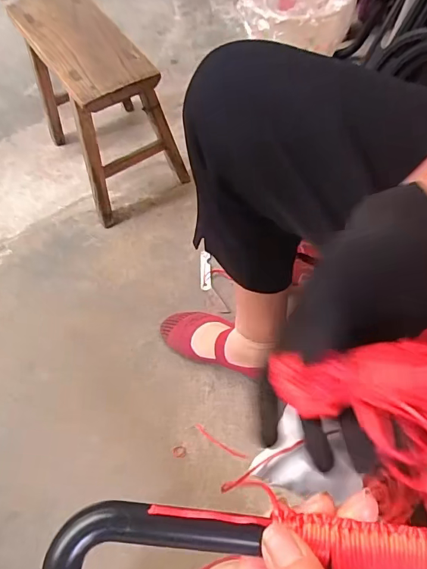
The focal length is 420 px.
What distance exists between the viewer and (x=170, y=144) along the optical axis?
32.62 inches

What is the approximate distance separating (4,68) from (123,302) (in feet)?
2.527

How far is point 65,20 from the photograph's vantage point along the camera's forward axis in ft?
2.458

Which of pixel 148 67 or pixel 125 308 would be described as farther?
pixel 125 308

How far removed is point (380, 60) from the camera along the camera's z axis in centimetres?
80.3

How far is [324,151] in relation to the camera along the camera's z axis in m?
0.430

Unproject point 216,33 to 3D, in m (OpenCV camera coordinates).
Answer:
(0.006, -0.664, 1.133)

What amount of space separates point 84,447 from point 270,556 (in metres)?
0.585

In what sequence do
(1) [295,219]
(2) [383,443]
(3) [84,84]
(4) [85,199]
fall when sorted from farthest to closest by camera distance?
1. (4) [85,199]
2. (3) [84,84]
3. (1) [295,219]
4. (2) [383,443]

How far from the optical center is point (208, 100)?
1.362 feet

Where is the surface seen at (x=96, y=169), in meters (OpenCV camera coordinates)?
(-0.218, -0.213, 0.780)

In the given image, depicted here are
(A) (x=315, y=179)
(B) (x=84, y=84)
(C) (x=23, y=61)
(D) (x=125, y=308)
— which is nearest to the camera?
(A) (x=315, y=179)

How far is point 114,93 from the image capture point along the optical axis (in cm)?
65.5

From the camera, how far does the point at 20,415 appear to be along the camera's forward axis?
2.289 feet

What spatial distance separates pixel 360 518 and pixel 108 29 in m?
0.785

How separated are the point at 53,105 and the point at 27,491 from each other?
75.7cm

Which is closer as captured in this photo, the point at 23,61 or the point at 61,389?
the point at 61,389

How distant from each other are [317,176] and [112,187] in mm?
580

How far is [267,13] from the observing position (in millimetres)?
786

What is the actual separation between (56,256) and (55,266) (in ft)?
0.084

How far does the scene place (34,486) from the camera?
2.153ft

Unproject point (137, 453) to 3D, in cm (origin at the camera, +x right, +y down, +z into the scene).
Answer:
(-12.6, 28.0, 68.6)

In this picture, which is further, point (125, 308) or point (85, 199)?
point (85, 199)
